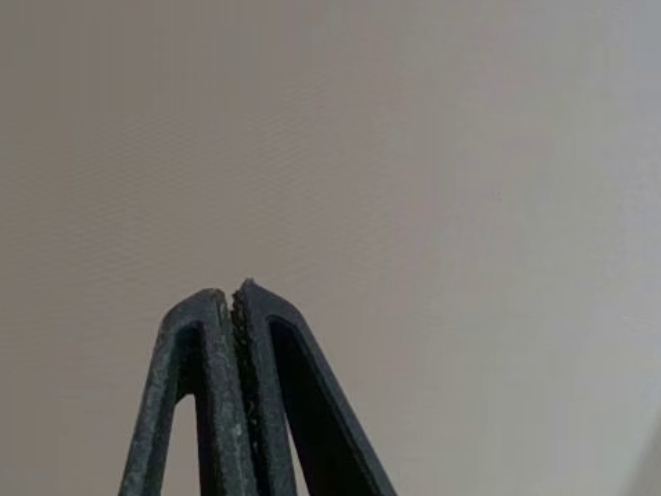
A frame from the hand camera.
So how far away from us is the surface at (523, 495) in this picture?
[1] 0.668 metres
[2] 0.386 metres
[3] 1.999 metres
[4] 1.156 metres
1
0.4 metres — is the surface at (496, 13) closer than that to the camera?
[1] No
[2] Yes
1
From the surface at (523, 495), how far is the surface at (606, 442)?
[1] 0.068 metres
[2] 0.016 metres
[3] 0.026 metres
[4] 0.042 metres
1
